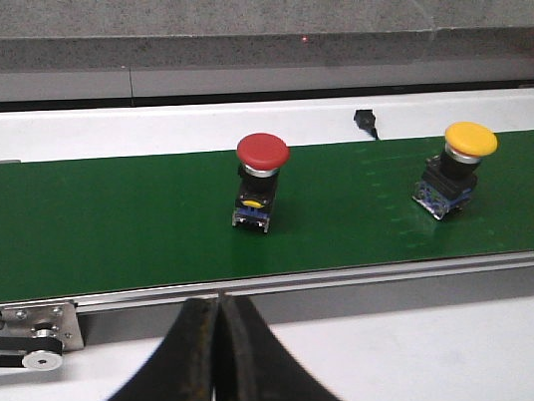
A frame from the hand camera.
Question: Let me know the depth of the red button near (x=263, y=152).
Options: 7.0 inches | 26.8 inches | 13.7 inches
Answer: 13.7 inches

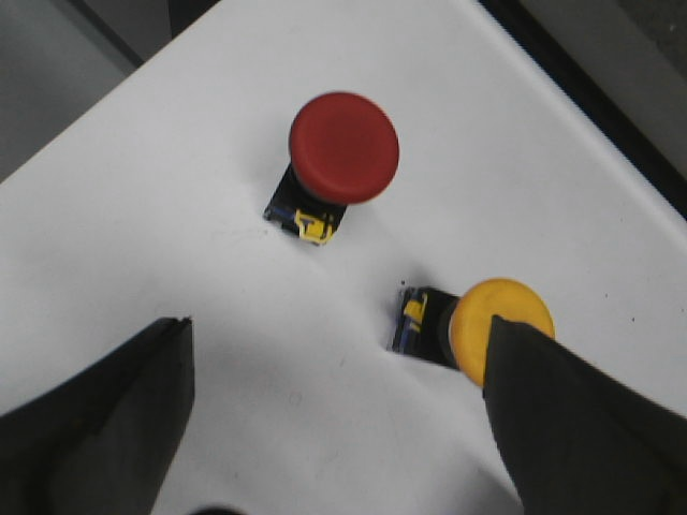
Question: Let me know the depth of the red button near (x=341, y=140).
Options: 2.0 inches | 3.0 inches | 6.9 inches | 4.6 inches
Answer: 6.9 inches

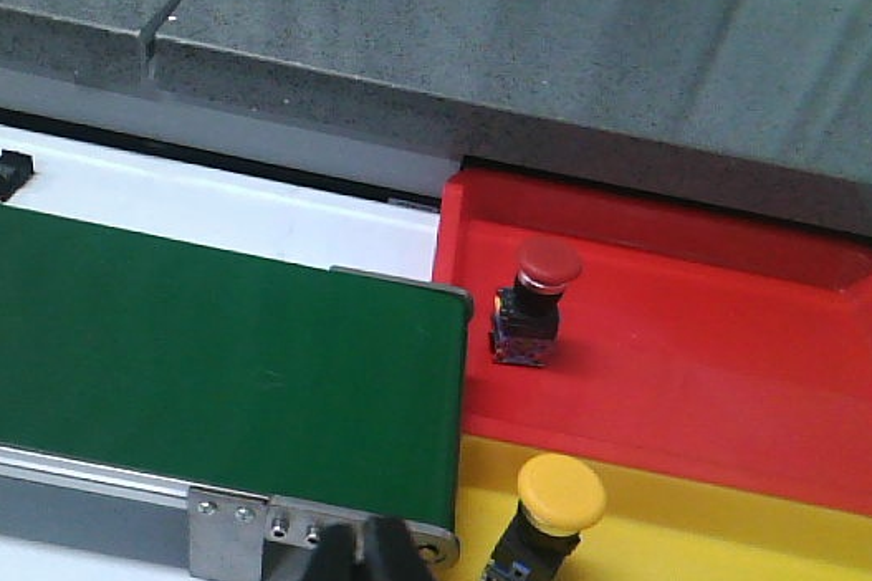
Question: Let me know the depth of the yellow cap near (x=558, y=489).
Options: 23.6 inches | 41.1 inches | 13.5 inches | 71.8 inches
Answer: 13.5 inches

